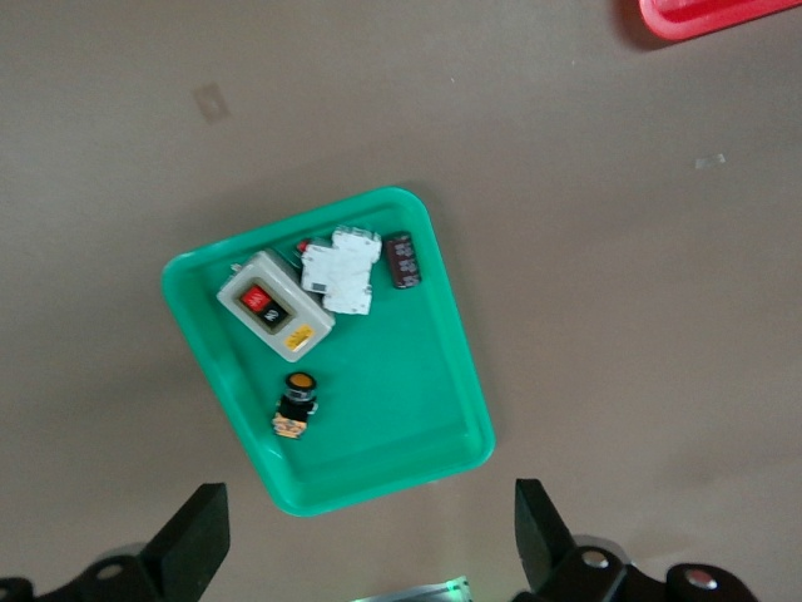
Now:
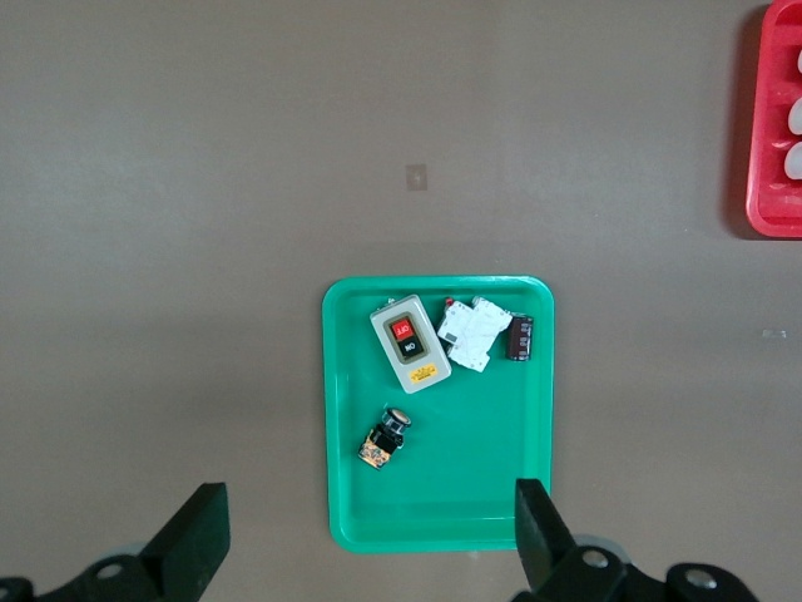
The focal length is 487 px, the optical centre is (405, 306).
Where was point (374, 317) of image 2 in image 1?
[219, 295]
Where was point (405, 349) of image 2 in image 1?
[267, 319]
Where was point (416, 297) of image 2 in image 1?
[262, 255]
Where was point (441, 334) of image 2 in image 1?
[306, 286]
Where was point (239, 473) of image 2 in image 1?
[169, 475]
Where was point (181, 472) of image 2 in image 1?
[111, 490]
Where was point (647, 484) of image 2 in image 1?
[594, 367]
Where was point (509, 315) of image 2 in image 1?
[377, 242]
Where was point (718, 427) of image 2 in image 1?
[661, 286]
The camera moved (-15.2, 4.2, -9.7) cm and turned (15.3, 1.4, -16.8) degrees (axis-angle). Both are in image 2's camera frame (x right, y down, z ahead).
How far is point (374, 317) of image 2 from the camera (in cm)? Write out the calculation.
Match in image 1: (219, 295)
Lens distortion: small
Without the rotation = (219, 295) rotated by (-15.3, -1.4, 16.8) degrees = (195, 369)
Disparity in x = 195 − 374 = -179 px
Pixels from centre = 195 − 405 = -210 px
Depth = (focal length × move right − pixels from centre × move ahead) ÷ disparity = (487 × (-15.2) − (-210) × (-9.7)) ÷ (-179) = (-7402.4 − 2037) ÷ (-179) = -9439.4 ÷ (-179) = 52.7 cm
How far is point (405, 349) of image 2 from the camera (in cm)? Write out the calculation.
Match in image 1: (267, 319)
Lens distortion: small
Without the rotation = (267, 319) rotated by (-15.3, -1.4, 16.8) degrees = (232, 407)
Disparity in x = 232 − 405 = -173 px
Pixels from centre = 232 − 405 = -173 px
Depth = (focal length × move right − pixels from centre × move ahead) ÷ disparity = (487 × (-15.2) − (-173) × (-9.7)) ÷ (-173) = (-7402.4 − 1678.1) ÷ (-173) = -9080.5 ÷ (-173) = 52.5 cm
